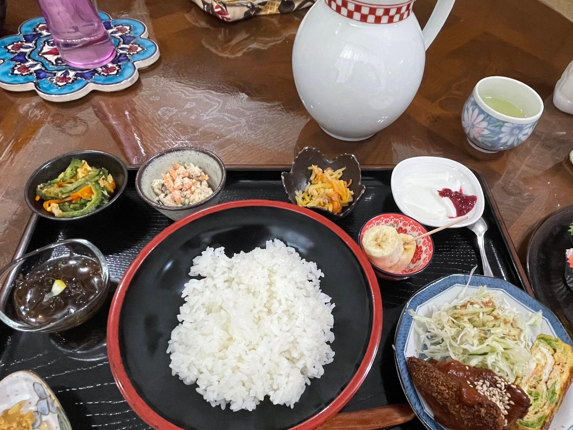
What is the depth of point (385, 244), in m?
0.426
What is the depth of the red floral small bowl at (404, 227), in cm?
45.3
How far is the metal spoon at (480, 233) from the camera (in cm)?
47.1
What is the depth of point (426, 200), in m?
0.497
